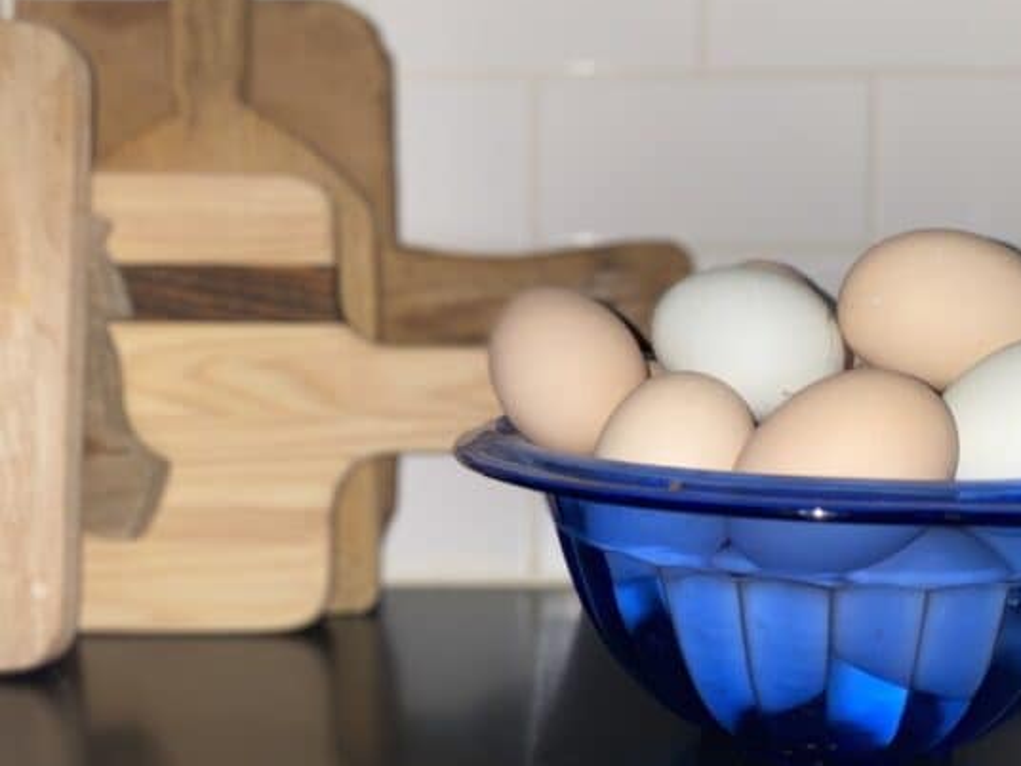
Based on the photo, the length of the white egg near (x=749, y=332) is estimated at 2.1 in.
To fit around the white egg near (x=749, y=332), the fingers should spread 1.4 in.
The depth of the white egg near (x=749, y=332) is 32.7 in.
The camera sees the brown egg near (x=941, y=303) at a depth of 32.3 in.
